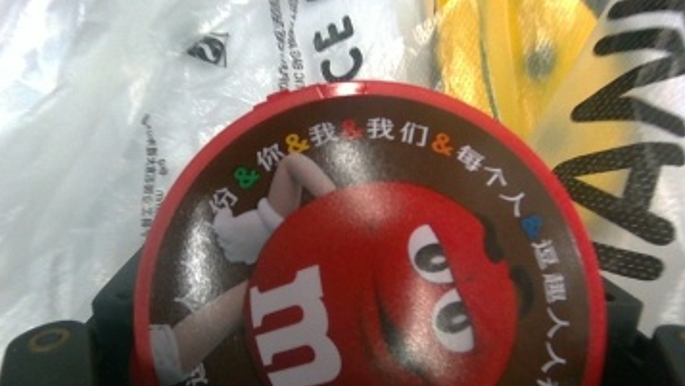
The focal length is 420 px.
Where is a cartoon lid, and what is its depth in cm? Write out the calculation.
Position in the image: (371, 306)
Endpoints: (141, 267), (595, 267)
Size in the image = 595 - 141 = 454 px
Actual size ≈ 5.9 cm
Depth = focal length * actual size / size in the image = 420 * 5.9 / 454 = 5.5 cm
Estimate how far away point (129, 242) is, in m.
0.134
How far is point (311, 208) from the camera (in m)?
0.054
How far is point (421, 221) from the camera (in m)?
0.053
